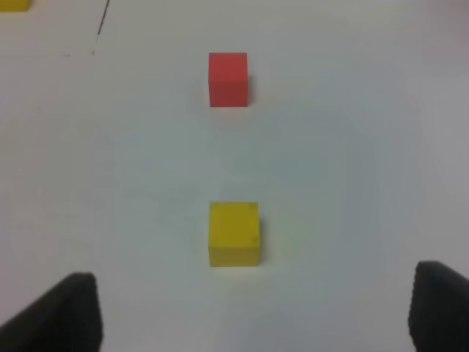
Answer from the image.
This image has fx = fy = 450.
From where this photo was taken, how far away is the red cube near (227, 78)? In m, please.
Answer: It's 0.440 m away.
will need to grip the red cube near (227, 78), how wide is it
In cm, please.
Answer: I'd say 3.9 cm.
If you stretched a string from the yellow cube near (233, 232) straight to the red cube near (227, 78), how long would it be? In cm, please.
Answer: Looks like 16.8 cm.
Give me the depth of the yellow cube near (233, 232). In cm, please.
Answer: Roughly 34.7 cm from the viewpoint.
